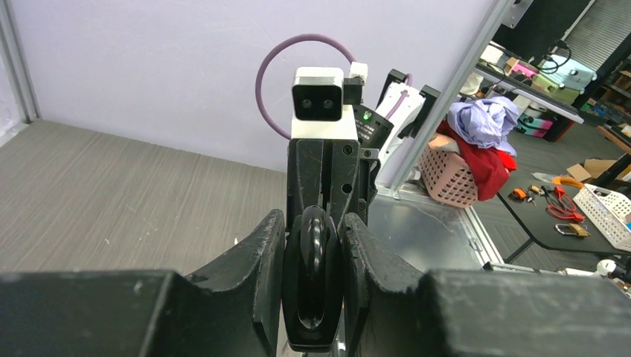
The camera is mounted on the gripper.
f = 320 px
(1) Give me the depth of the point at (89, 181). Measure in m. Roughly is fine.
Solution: About 0.71 m
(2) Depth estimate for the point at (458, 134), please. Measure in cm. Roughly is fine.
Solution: About 91 cm
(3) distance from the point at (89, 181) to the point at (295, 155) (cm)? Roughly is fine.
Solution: About 66 cm
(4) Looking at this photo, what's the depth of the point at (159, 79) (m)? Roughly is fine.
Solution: About 0.78 m
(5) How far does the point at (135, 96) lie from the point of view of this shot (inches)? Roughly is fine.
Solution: About 32 in
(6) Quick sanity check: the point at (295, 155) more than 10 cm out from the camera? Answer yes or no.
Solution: Yes
